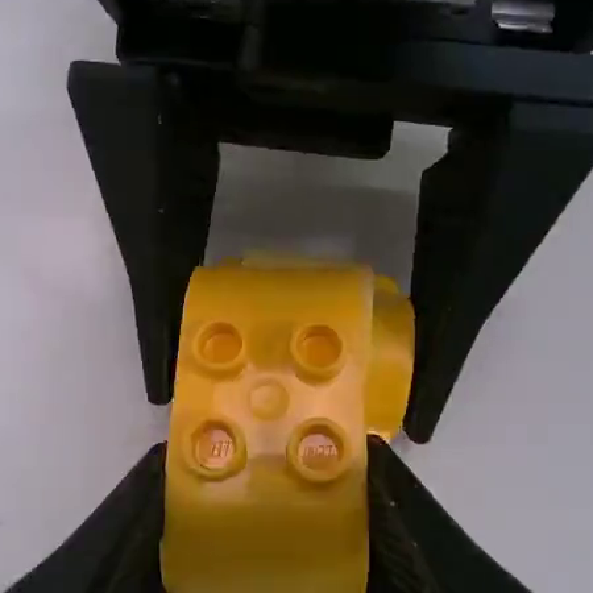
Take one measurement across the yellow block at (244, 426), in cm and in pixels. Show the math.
Real size ~ 3.1 cm
Opposite edges: (172, 419), (363, 440)
Apparent size = sqrt((363 - 172)**2 + (440 - 419)**2) = 192 px
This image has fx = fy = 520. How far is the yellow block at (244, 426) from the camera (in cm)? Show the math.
Distance from the camera = focal length * real size / apparent size = 520 * 3.1 / 192 = 8.4 cm
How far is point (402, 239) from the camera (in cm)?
15.9
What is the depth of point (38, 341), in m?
0.145
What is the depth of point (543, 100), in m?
0.083
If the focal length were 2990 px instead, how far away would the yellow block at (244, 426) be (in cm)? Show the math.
Distance from the camera = focal length * real size / apparent size = 2990 * 3.1 / 192 = 48.3 cm
